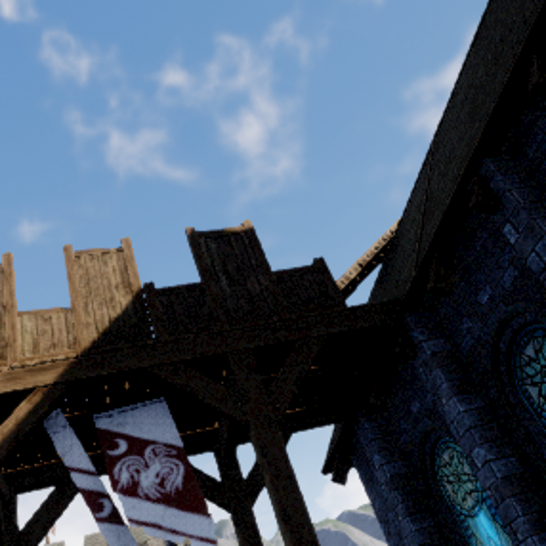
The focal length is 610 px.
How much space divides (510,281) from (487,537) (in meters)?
4.07

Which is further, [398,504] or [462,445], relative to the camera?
[398,504]

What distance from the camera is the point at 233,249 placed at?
1029 centimetres

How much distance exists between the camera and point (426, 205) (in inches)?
398

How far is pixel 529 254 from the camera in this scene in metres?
6.89

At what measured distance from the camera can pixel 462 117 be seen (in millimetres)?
9049

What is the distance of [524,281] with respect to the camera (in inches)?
302

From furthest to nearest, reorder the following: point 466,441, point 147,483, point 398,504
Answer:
point 398,504, point 466,441, point 147,483

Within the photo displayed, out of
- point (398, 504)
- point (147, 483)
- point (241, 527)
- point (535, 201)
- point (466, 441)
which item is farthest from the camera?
point (398, 504)

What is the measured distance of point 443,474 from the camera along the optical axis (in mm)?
10178

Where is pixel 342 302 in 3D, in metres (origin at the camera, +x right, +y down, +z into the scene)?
(1.07, 0.48, 9.74)

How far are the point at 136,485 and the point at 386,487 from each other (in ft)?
16.7

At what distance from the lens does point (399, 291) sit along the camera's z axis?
1024 cm

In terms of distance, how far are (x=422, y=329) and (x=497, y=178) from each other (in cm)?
299

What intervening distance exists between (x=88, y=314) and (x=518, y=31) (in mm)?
6700

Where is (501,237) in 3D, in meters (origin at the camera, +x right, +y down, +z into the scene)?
(2.86, -0.44, 7.94)

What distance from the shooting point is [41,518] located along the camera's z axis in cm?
971

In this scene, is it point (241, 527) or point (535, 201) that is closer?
point (535, 201)

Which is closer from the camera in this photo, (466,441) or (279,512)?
(279,512)

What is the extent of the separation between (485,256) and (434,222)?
35.2 inches

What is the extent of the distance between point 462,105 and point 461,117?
0.30 metres

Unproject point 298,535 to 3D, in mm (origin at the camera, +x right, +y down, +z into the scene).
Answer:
(282, 3121, 7253)

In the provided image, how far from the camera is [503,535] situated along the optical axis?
891cm
